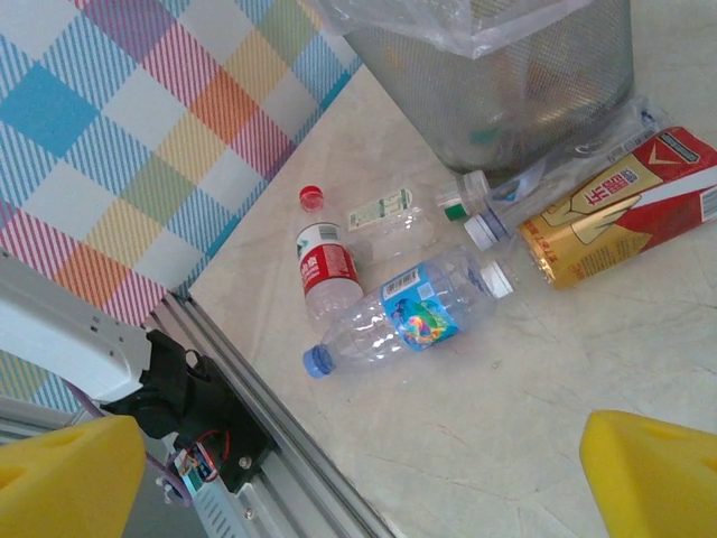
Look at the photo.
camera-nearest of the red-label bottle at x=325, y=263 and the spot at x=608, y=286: The spot at x=608, y=286
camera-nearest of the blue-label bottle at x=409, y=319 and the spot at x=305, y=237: The blue-label bottle at x=409, y=319
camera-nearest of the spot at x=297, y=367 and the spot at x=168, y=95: The spot at x=297, y=367
